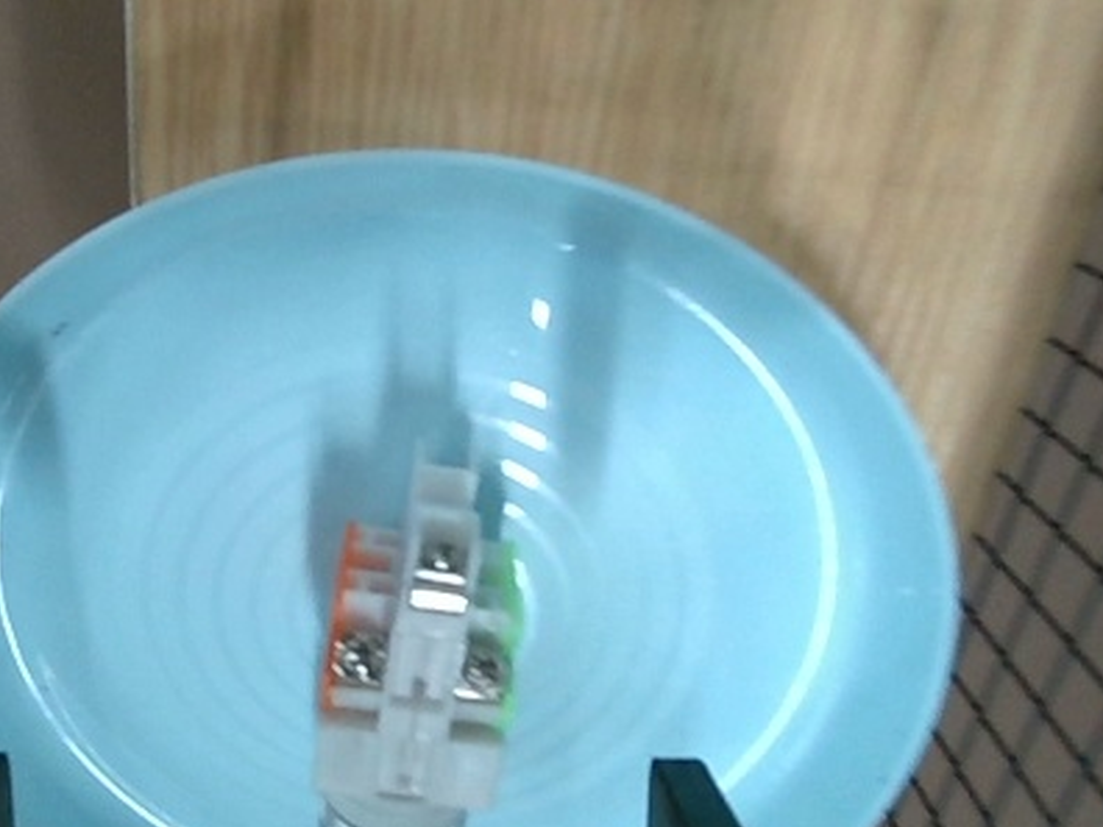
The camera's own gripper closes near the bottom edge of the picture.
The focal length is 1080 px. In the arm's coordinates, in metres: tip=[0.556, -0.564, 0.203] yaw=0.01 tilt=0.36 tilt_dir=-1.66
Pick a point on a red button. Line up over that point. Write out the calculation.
Red button: at (410, 683)
Spot straight below the gripper: (343, 712)
Offset right in the image ≈ 0.012 m
Offset up in the image ≈ 0.006 m
Image right, in the arm's axes = (cos(yaw), sin(yaw)) = (cos(0.01), sin(0.01)) = (1.000, 0.010)
Image up, in the arm's axes = (-sin(yaw), cos(yaw)) = (-0.010, 1.000)
Move = offset right · image right + offset up · image up = 0.012 · (1.000, 0.010) + 0.006 · (-0.010, 1.000) = (0.012, 0.006) m
Target = tip + move = (0.556, -0.564) + (0.012, 0.006) = (0.568, -0.558) m
Length of the move = √(0.012² + 0.006²) = 0.013 m
Already lined up (within 0.02 m)? 0.013 < 0.02, so yes
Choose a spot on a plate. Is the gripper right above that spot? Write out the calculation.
Plate: at (110, 483)
Spot straight below the gripper: (343, 712)
Offset right in the image ≈ -0.042 m
Offset up in the image ≈ 0.032 m
Image right, in the arm's axes = (cos(yaw), sin(yaw)) = (cos(0.01), sin(0.01)) = (1.000, 0.010)
Image up, in the arm's axes = (-sin(yaw), cos(yaw)) = (-0.010, 1.000)
Move = offset right · image right + offset up · image up = -0.042 · (1.000, 0.010) + 0.032 · (-0.010, 1.000) = (-0.042, 0.032) m
Target = tip + move = (0.556, -0.564) + (-0.042, 0.032) = (0.514, -0.532) m
Length of the move = √((-0.042)² + 0.032²) = 0.053 m
Lined up (within 0.02 m)? 0.053 ≥ 0.02, so no
